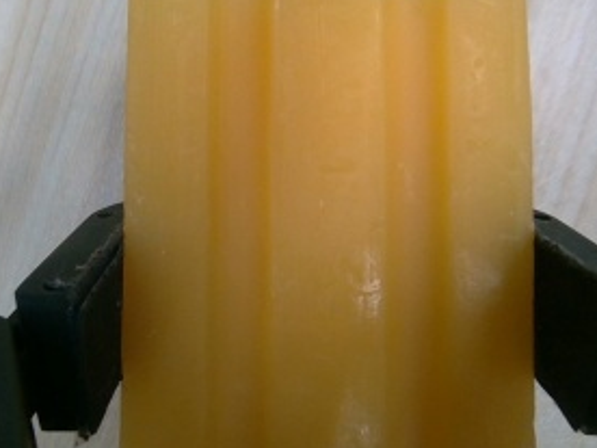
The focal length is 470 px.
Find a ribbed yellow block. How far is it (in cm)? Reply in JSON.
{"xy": [327, 314], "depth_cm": 7.4}
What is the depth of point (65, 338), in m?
0.065
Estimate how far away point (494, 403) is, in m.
0.075
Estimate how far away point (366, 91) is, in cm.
7.7
